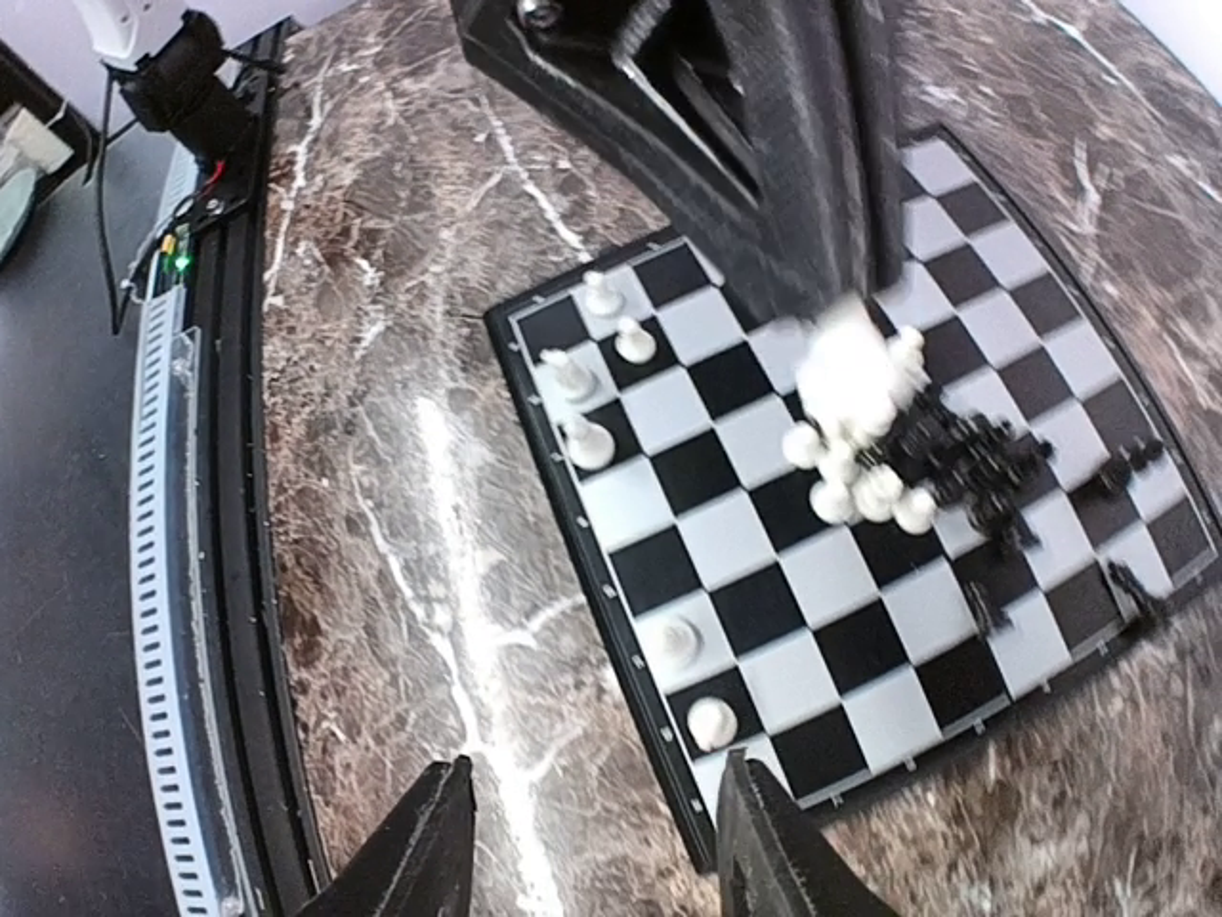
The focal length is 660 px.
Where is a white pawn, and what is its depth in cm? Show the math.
Position in the image: (592, 444)
Opposite edges: (585, 419), (595, 468)
Size in pixels = sqrt((595 - 585)**2 + (468 - 419)**2) = 50 px
Actual size ~ 2.2 cm
Depth = focal length * actual size / size in pixels = 660 * 2.2 / 50 = 29.0 cm
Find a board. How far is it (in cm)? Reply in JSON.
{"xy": [846, 654], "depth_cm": 23.5}
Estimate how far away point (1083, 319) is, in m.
0.25
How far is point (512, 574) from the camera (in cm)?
29.5
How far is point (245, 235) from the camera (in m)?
0.42
